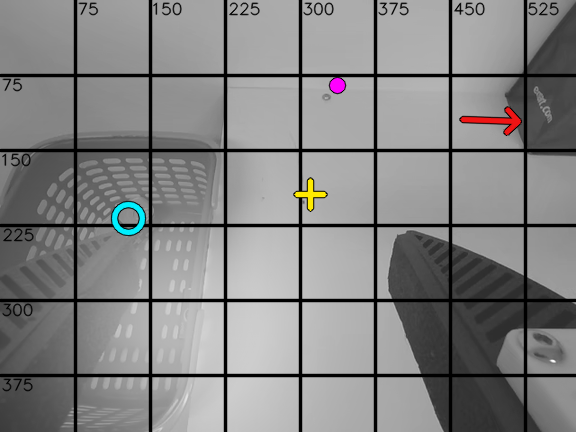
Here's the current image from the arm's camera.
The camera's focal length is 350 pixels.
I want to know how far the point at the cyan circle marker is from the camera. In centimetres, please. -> 59.7
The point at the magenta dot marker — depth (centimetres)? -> 60.8
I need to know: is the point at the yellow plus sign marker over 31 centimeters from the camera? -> Yes
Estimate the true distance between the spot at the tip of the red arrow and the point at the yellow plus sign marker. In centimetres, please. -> 37.5
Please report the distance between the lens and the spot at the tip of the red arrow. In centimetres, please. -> 57.5
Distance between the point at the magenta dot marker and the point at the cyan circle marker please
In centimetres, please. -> 42.6
